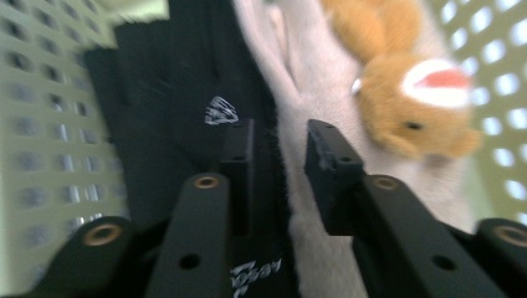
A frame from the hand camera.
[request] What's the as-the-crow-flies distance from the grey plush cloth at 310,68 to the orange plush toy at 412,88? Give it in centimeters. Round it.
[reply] 5cm
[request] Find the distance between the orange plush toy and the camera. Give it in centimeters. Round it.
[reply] 13cm
